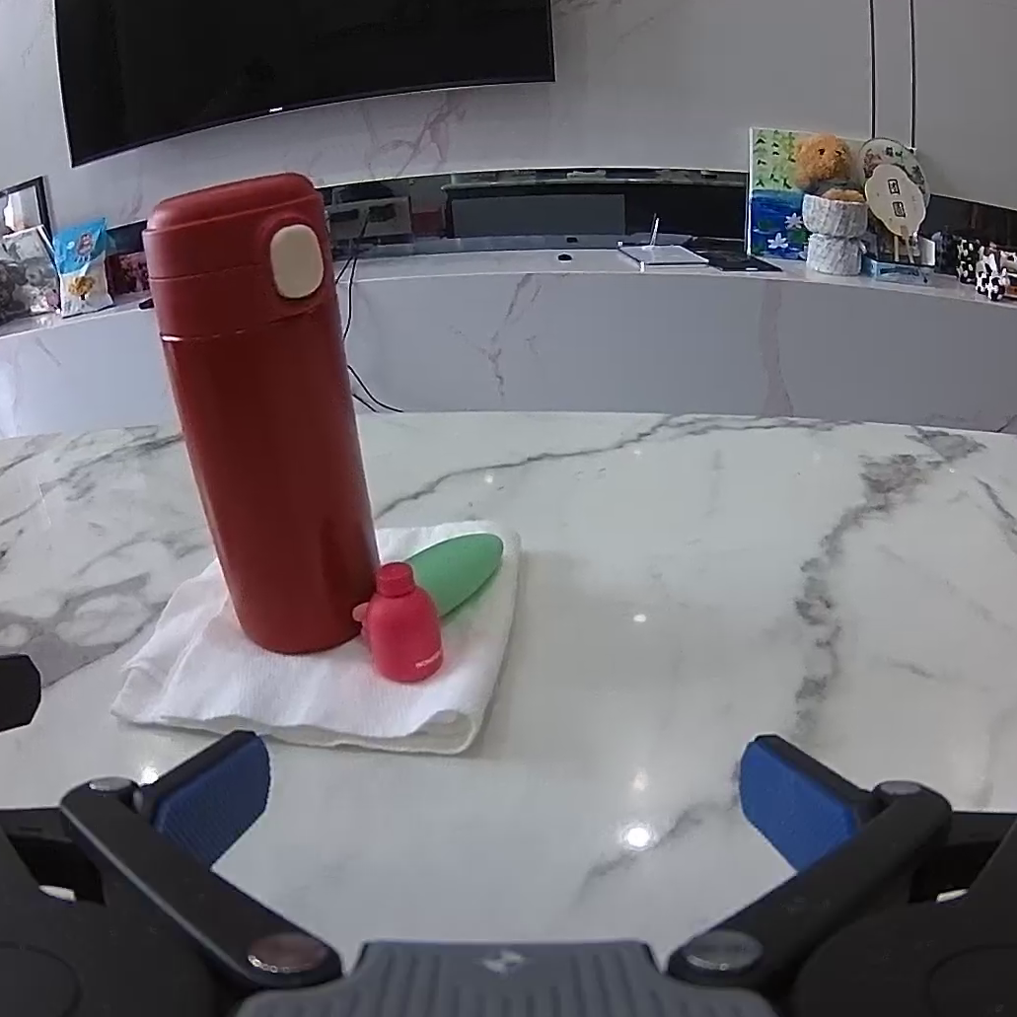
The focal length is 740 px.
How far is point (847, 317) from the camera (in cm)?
131.8
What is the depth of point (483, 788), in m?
0.235
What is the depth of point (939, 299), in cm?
125.7
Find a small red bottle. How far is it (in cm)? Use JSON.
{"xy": [401, 629], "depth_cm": 26.0}
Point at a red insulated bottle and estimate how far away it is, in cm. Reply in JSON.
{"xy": [237, 255], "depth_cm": 20.1}
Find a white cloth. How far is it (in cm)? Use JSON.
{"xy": [199, 674], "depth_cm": 27.6}
